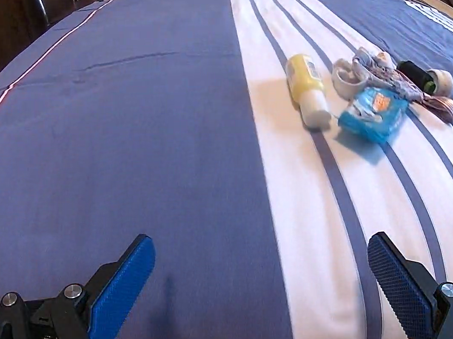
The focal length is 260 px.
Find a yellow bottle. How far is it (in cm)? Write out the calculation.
Location: (304, 86)
Endpoints: (291, 97), (324, 88)
Size in pixels = sqrt((324 - 291)^2 + (97 - 88)^2) = 34 px
Actual size: about 3.0 cm
Distance = focal length * actual size / size in pixels = 260 * 3.0 / 34 = 22.9 cm
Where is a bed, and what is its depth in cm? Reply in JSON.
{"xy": [113, 144], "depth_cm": 19.4}
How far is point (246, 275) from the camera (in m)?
0.133
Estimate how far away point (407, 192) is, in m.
0.166
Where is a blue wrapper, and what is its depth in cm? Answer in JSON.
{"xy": [372, 114], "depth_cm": 19.7}
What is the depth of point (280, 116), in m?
0.221
